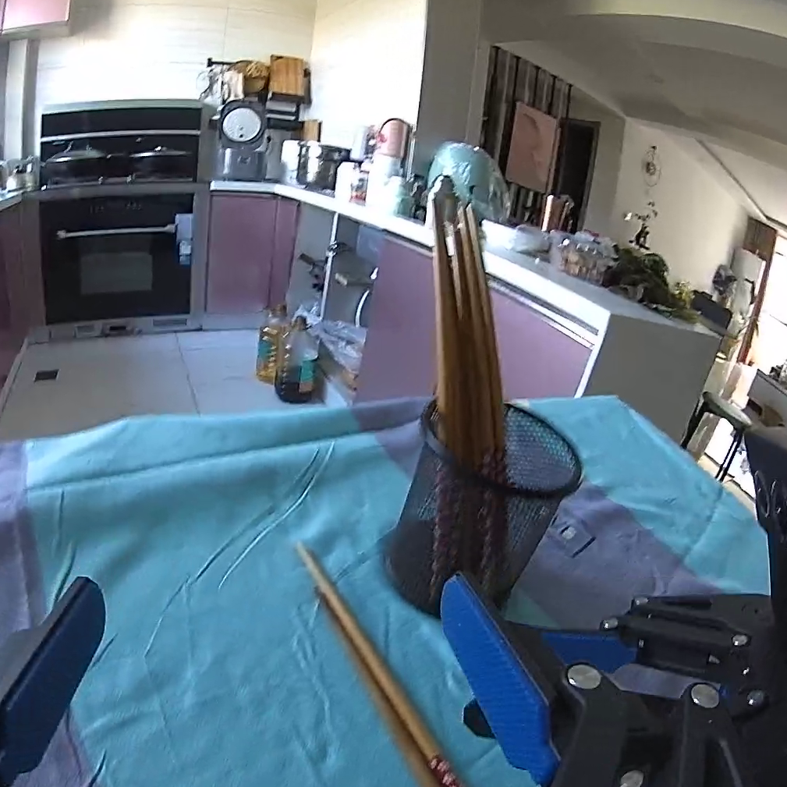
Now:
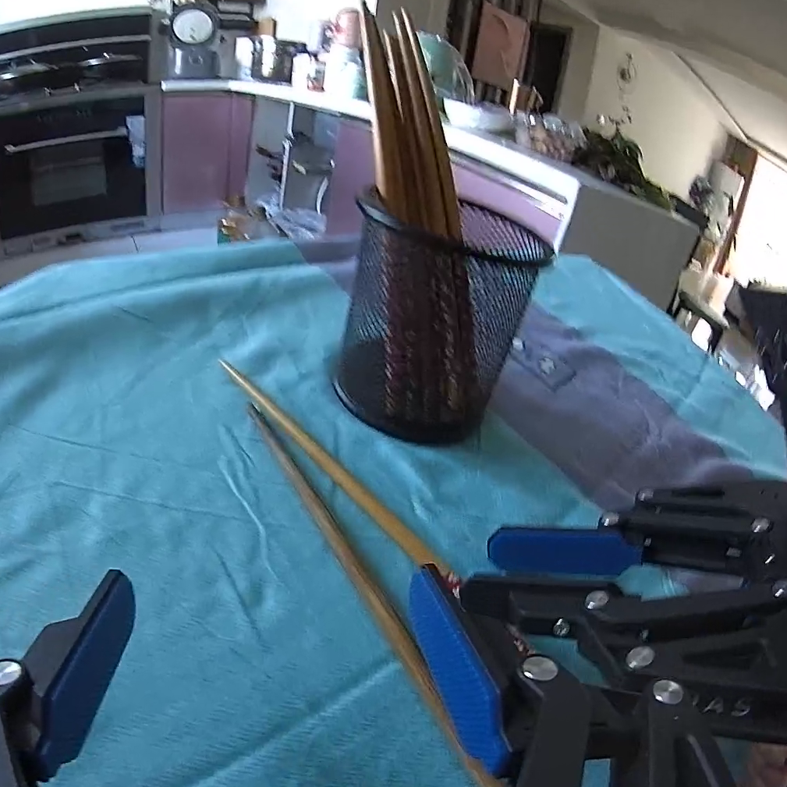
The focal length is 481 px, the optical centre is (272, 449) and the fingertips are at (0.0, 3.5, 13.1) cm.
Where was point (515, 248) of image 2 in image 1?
[550, 467]
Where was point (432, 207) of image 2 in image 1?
[482, 421]
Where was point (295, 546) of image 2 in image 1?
[353, 713]
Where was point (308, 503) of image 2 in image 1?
[363, 678]
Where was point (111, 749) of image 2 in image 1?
out of view
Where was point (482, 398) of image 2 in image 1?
[511, 582]
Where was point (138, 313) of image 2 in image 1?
[213, 486]
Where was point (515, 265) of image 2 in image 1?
[547, 492]
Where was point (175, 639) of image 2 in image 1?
[257, 786]
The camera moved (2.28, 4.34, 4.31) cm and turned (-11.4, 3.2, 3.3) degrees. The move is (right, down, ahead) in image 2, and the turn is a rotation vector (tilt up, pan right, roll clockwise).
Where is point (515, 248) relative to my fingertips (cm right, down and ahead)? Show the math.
Match in image 1: (550, 467)
Lens distortion: too large to triangulate
Depth by eye ≈ 19.1 cm
Right of the camera ≈ 11.4 cm
Down from the camera ≈ -9.4 cm
From the fingertips = (right, down, depth) - fingertips = (11.4, -9.4, 19.1) - (0.0, 3.5, 13.1) = (11.4, -12.9, 6.0) cm
Between the fingers? no
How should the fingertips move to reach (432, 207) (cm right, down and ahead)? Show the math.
Match in image 1: (482, 421)
Lens distortion: too large to triangulate
Depth by eye ≈ 18.9 cm
Right of the camera ≈ 7.2 cm
Down from the camera ≈ -10.9 cm
From the fingertips = (right, down, depth) - fingertips = (7.2, -10.9, 18.9) - (0.0, 3.5, 13.1) = (7.2, -14.4, 5.8) cm
Between the fingers? no
